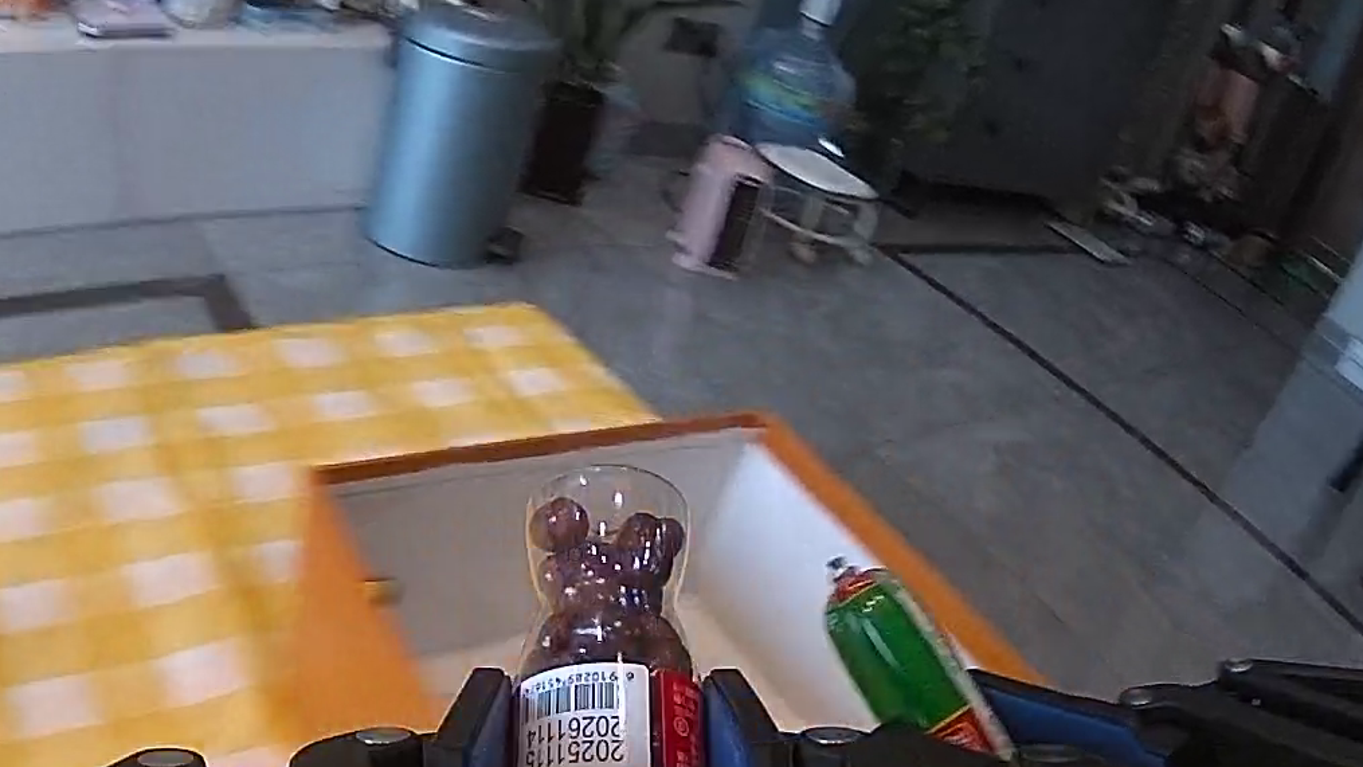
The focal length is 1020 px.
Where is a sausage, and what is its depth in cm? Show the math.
Location: (889, 662)
Edge pixels: (860, 692), (940, 638)
Span in the image = √((940 − 860)² + (692 − 638)²) = 97 px
Actual span ≈ 2.0 cm
Distance = focal length × actual span ÷ span in the image = 1020 × 2.0 ÷ 97 = 21.0 cm
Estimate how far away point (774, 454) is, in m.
0.44
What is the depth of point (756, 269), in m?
2.03
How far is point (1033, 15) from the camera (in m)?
2.48
